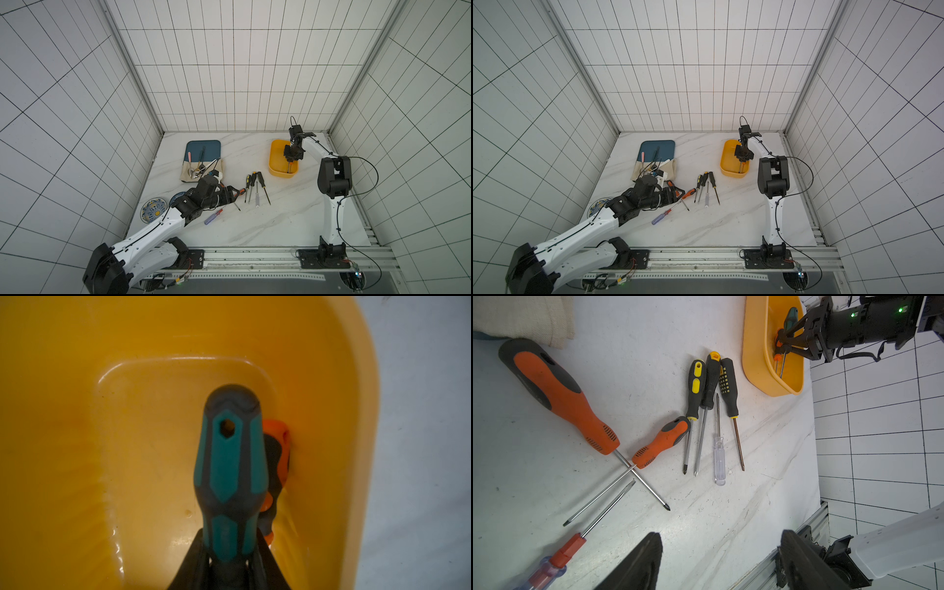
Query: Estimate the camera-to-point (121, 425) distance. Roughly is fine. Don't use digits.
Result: Five inches
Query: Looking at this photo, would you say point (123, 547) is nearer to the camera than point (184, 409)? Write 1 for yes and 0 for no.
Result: 0
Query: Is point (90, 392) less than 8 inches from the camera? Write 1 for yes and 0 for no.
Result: 1
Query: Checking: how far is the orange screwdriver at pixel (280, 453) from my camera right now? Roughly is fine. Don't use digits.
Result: Four inches
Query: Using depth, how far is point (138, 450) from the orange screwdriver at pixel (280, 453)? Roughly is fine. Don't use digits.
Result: Four inches
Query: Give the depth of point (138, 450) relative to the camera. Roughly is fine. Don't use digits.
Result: Five inches
